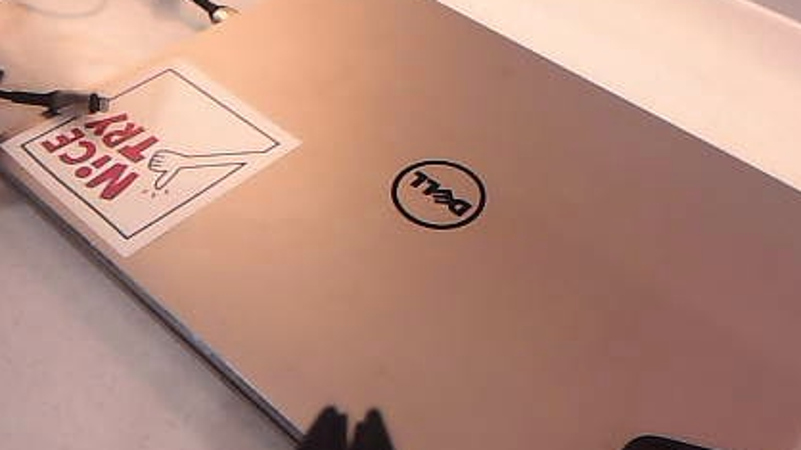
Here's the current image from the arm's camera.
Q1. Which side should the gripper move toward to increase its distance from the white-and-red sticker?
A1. Right

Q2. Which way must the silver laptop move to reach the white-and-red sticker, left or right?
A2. Left

